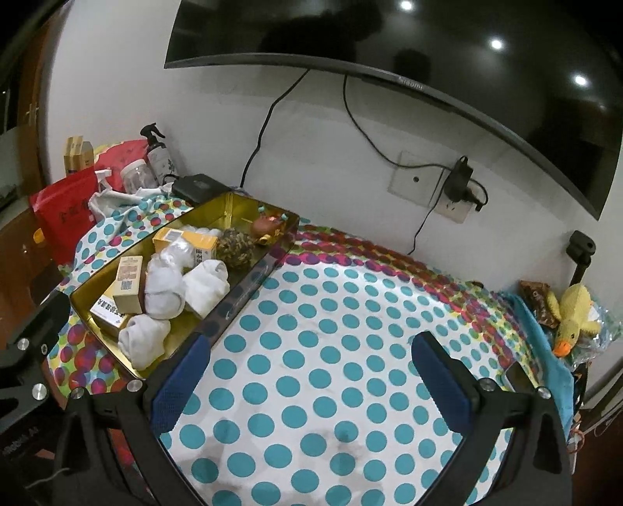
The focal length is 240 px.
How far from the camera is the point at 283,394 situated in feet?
0.703

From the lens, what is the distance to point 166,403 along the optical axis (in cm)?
6.2

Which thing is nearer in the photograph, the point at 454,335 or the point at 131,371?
the point at 131,371

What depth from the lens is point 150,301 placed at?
0.646ft

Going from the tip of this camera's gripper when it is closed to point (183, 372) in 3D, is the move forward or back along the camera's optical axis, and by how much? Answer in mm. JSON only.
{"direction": "back", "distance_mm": 51}

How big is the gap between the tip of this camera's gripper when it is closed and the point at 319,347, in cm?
15.3

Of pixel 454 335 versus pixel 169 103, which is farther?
pixel 169 103

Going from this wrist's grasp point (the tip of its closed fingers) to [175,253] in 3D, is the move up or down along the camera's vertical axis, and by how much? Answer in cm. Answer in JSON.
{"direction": "up", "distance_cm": 5.0}

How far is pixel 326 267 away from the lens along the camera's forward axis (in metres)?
0.392

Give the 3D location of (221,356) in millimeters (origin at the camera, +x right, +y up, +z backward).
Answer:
(-95, -98, -229)

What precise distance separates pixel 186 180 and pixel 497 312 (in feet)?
2.488

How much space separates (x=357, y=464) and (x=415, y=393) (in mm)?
114

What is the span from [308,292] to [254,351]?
12.2 centimetres

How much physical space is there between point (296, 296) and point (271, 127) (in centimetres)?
34.1

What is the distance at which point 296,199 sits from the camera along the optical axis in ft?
1.641

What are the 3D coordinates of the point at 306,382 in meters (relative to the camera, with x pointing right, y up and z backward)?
(-0.005, -0.123, -0.230)

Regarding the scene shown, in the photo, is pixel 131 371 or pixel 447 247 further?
pixel 447 247

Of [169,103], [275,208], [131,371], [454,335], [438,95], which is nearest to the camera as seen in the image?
[131,371]

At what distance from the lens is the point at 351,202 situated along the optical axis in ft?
1.538

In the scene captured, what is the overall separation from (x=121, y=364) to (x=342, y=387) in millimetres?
218

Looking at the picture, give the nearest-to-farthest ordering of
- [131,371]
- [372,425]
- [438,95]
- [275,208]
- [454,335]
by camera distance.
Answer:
[131,371]
[372,425]
[438,95]
[454,335]
[275,208]

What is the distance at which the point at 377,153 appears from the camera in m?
0.399

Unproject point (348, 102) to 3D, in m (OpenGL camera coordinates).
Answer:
(0.068, 0.295, -0.360)

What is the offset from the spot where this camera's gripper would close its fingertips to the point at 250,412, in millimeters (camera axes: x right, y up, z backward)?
(-58, -102, -61)

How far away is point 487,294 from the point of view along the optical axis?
0.444m

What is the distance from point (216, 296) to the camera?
243mm

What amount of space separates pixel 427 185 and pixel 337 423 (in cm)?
41.1
